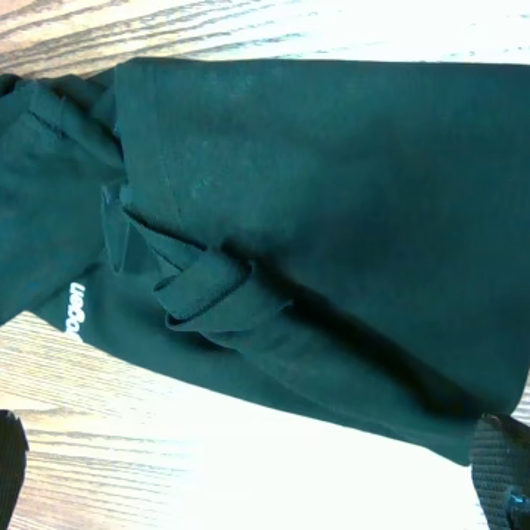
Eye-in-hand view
**remaining fingertip advance to the black fabric at (273, 223)? (Unit: millimetres) Roughly is fine.**
143 millimeters.

**Should the TCP slide left or right to align with the black fabric at (273, 223)?**
Right.

